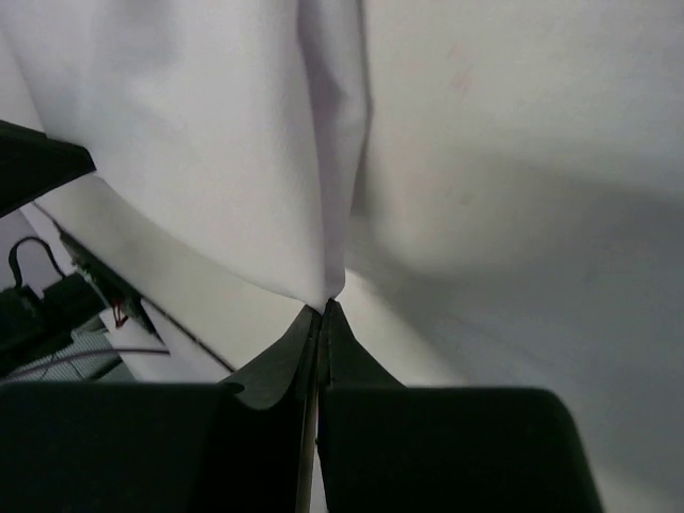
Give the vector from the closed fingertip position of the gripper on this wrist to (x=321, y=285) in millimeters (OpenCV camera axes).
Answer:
(-1, -8, 2)

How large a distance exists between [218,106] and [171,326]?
334mm

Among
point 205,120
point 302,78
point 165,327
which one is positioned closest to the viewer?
point 302,78

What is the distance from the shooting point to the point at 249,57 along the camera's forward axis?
127mm

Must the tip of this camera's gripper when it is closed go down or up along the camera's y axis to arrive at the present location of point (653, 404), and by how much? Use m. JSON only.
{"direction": "down", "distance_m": 0.022}

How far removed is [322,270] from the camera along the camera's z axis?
0.15m

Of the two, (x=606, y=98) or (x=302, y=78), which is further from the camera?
(x=302, y=78)

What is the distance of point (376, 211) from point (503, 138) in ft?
0.17

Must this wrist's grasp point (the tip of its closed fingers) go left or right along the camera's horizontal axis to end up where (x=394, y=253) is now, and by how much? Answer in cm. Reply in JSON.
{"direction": "right", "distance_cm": 2.5}

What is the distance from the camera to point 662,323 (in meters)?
0.10

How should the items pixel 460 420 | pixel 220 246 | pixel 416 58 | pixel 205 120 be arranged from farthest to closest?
pixel 220 246 > pixel 205 120 > pixel 416 58 > pixel 460 420

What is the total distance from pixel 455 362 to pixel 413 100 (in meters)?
0.10

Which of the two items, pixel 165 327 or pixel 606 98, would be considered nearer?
pixel 606 98

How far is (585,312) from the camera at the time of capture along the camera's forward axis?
11.0 cm

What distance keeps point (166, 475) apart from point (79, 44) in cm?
24.3

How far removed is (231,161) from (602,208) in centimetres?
12.9

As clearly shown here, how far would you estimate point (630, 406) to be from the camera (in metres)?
0.12

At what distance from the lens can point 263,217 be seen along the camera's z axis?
6.53 inches

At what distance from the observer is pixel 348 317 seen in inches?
7.59

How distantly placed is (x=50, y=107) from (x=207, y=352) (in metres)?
0.24

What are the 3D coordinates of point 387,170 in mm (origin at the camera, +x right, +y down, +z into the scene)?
(14, -28, 128)

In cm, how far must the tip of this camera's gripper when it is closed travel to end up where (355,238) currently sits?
2.9

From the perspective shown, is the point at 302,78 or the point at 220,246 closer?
the point at 302,78

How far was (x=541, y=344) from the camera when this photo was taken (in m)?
0.13

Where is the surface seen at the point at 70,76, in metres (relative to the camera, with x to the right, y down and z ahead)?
(-0.149, -0.102, 0.226)

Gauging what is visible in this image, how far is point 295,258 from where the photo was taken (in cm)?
15.9

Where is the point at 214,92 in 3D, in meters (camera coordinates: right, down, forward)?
(-0.047, -0.062, 0.152)
